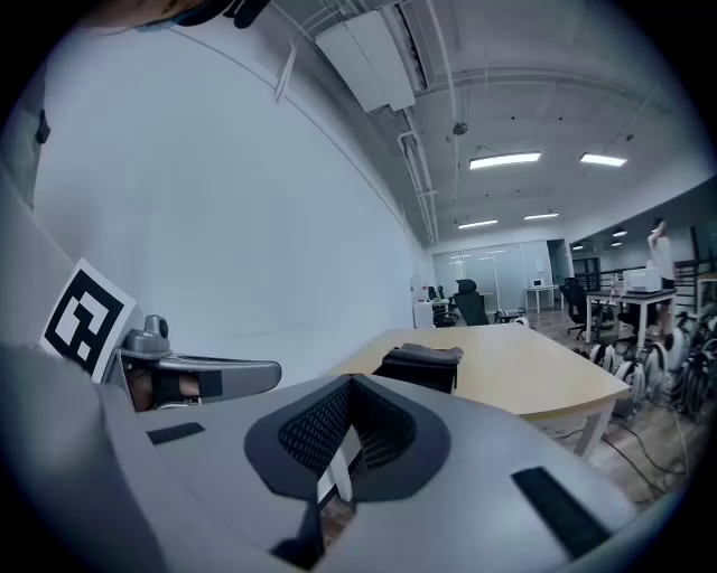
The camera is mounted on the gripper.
the point at <428, 299> camera distance	2.41 m
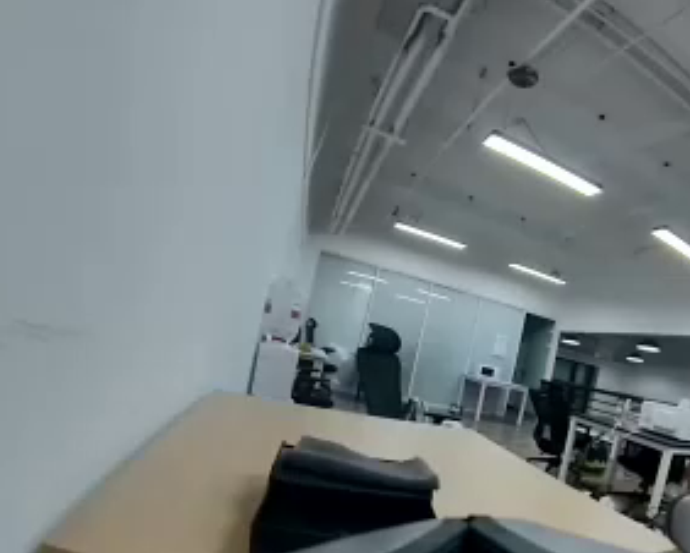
the point at <429, 192> camera distance	5.03 m
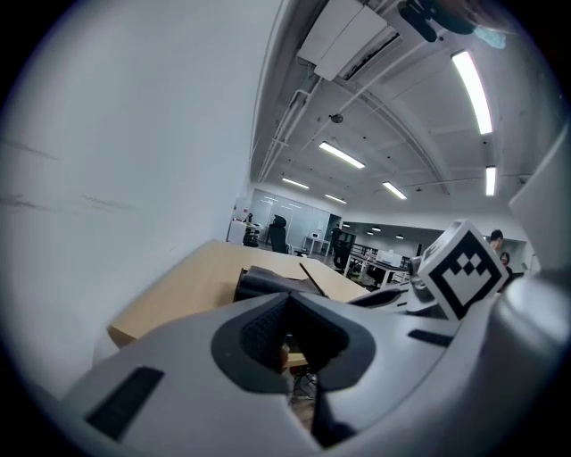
the point at <215, 150> camera distance	0.61 m
